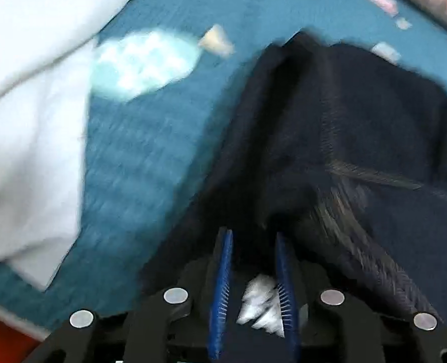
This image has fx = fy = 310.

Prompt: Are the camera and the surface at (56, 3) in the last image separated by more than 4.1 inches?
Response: Yes.

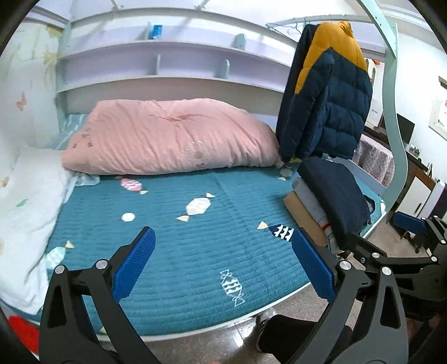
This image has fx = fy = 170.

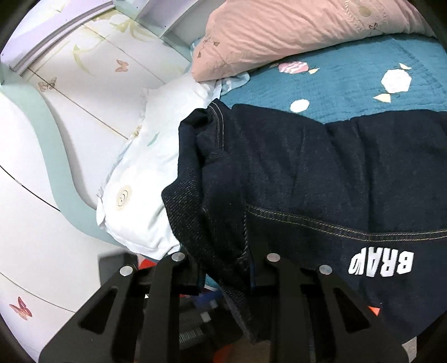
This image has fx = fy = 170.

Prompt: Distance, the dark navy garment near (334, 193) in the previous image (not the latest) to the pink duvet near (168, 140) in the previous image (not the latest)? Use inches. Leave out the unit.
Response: 23.4

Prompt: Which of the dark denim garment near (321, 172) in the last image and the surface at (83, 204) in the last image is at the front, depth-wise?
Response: dark denim garment near (321, 172) in the last image

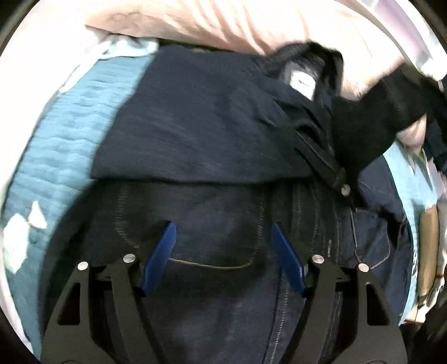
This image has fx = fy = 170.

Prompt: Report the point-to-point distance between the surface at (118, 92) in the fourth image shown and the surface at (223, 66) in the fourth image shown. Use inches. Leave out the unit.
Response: 6.4

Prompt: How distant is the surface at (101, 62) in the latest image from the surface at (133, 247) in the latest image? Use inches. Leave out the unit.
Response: 14.4

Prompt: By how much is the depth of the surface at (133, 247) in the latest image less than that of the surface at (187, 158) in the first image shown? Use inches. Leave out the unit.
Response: 3.0

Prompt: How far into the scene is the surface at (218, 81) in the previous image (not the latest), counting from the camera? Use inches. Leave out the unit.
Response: 20.0

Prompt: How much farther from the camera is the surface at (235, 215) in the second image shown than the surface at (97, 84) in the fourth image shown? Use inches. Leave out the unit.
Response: 13.5

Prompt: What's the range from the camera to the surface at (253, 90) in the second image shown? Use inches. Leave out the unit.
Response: 46.5

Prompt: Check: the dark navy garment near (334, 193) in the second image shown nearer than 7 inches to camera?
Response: No.

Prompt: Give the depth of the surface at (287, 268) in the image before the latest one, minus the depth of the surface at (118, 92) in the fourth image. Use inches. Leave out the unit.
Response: -5.4

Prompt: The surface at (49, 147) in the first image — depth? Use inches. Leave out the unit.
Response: 6.2

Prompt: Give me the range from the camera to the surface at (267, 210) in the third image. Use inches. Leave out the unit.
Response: 7.0

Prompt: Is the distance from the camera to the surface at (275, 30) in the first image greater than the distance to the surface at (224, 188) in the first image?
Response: Yes.

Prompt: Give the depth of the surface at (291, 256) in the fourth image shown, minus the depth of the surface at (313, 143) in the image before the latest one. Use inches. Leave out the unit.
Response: -4.2

